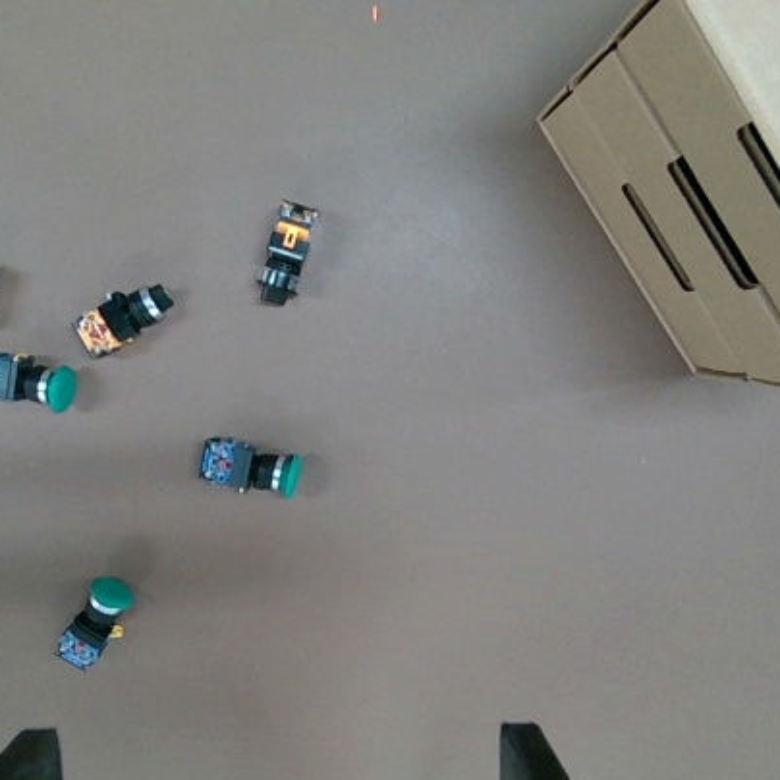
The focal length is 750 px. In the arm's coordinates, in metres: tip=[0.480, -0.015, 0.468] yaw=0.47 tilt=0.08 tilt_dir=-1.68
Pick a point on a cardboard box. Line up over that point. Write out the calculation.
Cardboard box: pixel (744, 178)
Spot straight below the gripper: (337, 434)
Offset right in the picture ~ 0.213 m
Offset up in the picture ~ 0.162 m
Picture right, in the arm's axes = (cos(yaw), sin(yaw)) = (cos(0.47), sin(0.47)) = (0.892, 0.453)
Picture up, in the arm's axes = (-sin(yaw), cos(yaw)) = (-0.453, 0.892)
Move = offset right * picture right + offset up * picture up = 0.213 * (0.892, 0.453) + 0.162 * (-0.453, 0.892) = (0.117, 0.241) m
Target = tip + move = (0.480, -0.015) + (0.117, 0.241) = (0.597, 0.226) m
Length of the move = sqrt(0.117**2 + 0.241**2) = 0.268 m
Lined up before the move (within 0.02 m)? 0.268 >= 0.02, so no
